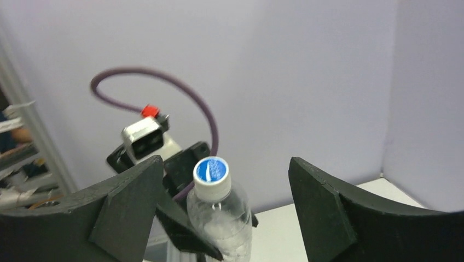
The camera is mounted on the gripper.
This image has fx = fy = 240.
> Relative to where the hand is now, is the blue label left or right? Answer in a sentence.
With respect to the fingers, the blue label is located on the left.
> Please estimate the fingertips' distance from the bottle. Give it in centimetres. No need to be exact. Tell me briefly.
Distance from the fingertips to the bottle: 8 centimetres.
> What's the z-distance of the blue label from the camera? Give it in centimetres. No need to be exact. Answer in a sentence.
The camera sees the blue label at a depth of 20 centimetres.
